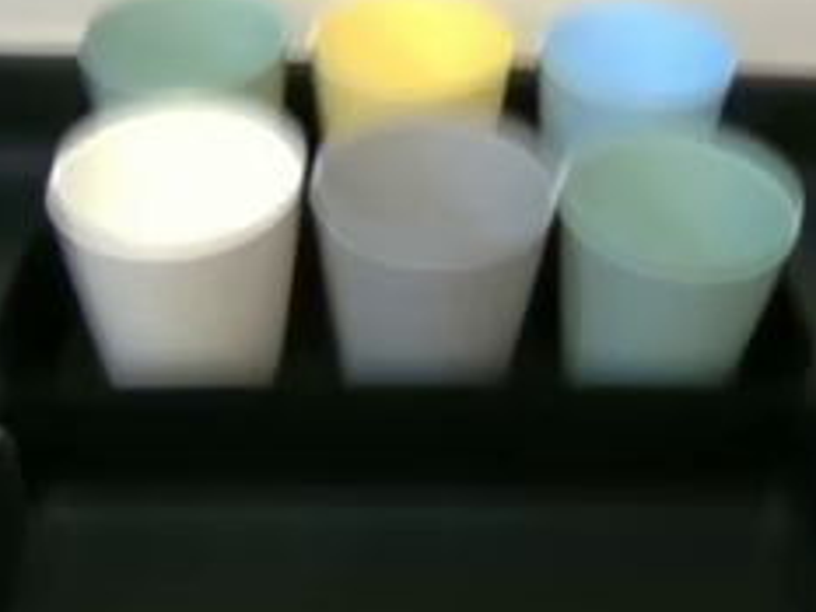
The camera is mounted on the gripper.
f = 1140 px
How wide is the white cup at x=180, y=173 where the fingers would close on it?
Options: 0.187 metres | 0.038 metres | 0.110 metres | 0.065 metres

0.065 metres

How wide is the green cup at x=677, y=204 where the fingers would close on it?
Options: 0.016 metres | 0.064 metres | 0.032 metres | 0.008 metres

0.064 metres

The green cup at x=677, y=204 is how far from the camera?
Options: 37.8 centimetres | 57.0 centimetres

37.8 centimetres

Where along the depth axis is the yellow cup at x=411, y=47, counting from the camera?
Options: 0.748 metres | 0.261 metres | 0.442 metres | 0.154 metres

0.442 metres

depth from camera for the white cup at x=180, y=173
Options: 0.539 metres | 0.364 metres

0.364 metres

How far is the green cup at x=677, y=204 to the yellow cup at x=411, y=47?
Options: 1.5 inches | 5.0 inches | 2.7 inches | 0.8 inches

5.0 inches

